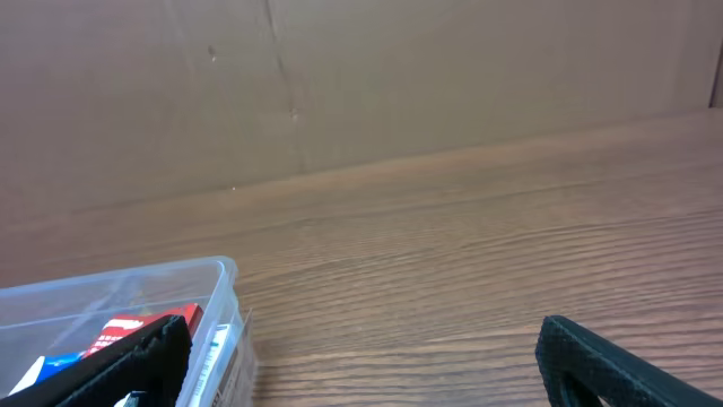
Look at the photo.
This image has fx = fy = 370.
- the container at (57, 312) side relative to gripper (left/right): left
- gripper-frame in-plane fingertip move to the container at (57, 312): left by 0.243 meters, then down by 0.131 meters
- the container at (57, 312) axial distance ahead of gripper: 0.155 meters
